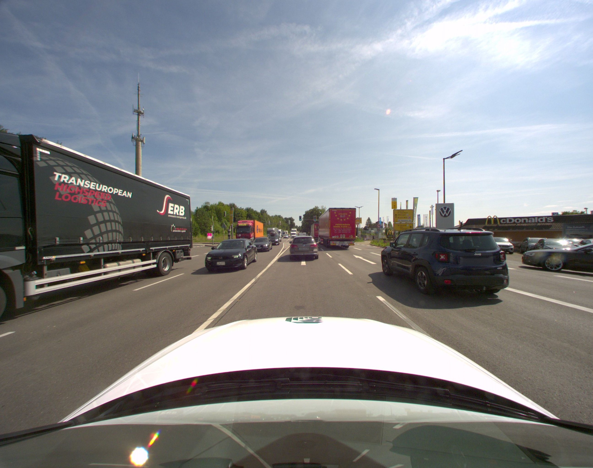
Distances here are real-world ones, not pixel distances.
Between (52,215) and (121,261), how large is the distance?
2.48 metres

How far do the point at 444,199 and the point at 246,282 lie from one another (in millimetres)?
19542

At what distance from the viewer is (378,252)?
706 inches

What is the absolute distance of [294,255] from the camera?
1258cm

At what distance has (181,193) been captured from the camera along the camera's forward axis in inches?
444

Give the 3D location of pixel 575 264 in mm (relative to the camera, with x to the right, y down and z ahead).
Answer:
(10661, 1234, 8606)

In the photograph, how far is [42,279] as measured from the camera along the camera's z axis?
16.8 ft

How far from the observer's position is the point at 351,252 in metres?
18.2

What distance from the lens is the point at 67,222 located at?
5.53 meters

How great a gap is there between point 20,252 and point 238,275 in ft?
18.1

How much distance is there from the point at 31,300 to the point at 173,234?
575 cm

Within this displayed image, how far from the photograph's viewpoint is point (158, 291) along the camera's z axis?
6.72 m

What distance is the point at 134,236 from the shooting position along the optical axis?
7.78 m

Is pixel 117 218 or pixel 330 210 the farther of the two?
pixel 330 210

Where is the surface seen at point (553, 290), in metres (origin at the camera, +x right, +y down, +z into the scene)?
(6.46, 1.45, 5.66)

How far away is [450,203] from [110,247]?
2149 centimetres

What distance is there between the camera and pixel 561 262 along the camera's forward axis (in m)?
8.96

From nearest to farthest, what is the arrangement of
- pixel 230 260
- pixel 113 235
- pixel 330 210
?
1. pixel 113 235
2. pixel 230 260
3. pixel 330 210

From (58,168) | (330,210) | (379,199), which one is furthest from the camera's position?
(379,199)

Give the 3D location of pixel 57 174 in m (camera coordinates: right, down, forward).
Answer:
(-5.85, -1.38, 5.34)

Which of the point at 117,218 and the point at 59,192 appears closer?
the point at 59,192

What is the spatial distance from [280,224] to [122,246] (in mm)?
63079

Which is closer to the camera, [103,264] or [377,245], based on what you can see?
[103,264]
